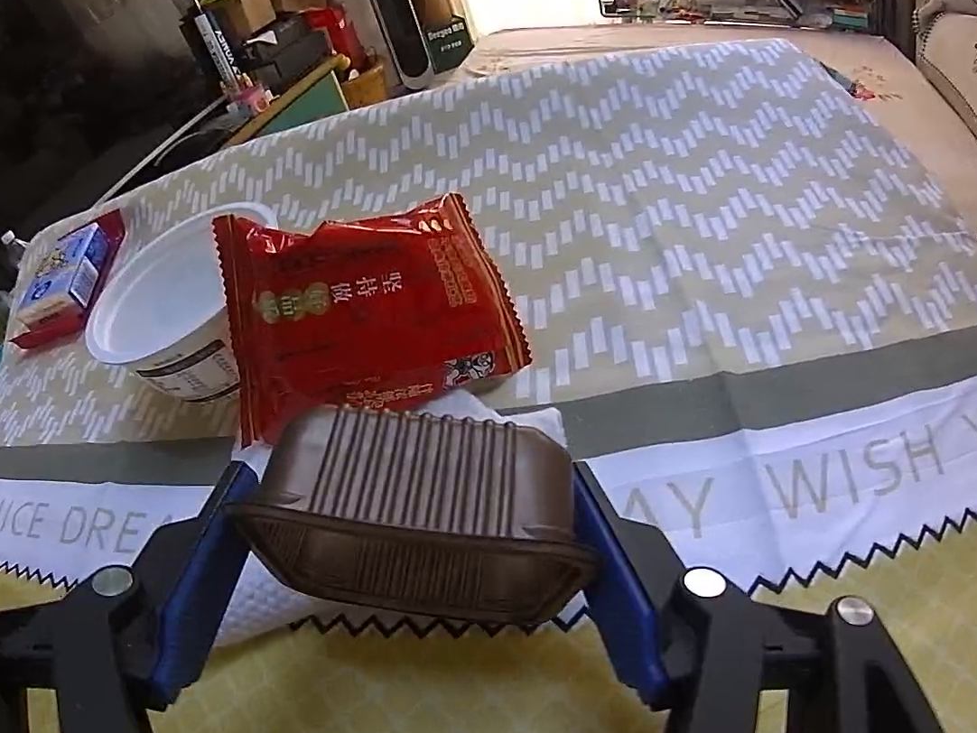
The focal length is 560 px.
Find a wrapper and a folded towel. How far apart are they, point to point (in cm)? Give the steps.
Wrapper: pixel (367, 322), depth: about 18.6 cm
Folded towel: pixel (268, 602), depth: about 15.3 cm
Difference in the image plane: about 9.1 cm
Depth difference = 18.6 - 15.3 = 3.3 cm
Total distance = sqrt(difference in the image plane^2 + depth difference^2) = sqrt(9.1^2 + 3.3^2) = 9.7 cm
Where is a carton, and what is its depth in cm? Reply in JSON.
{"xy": [65, 282], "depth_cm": 32.6}
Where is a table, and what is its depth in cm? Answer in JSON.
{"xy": [727, 250], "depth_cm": 20.4}
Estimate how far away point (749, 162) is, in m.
0.24
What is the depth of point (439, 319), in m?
0.19
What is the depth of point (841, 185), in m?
0.20
